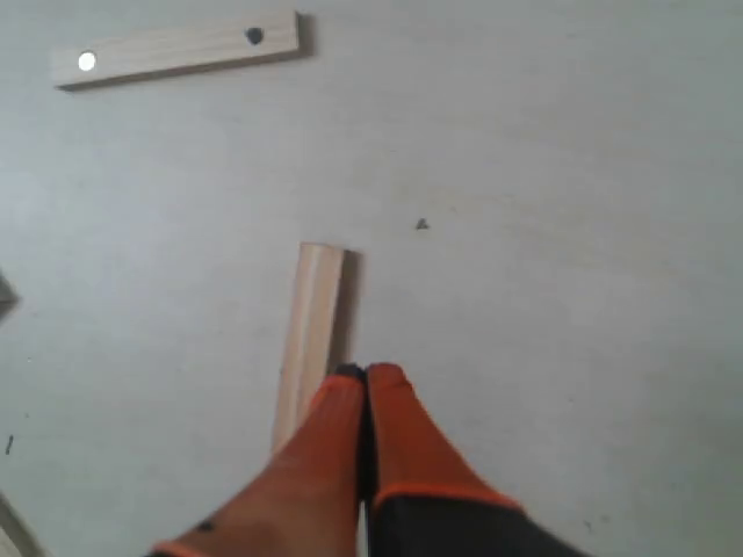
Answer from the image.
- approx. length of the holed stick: 11.1 centimeters
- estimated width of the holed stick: 1.9 centimeters
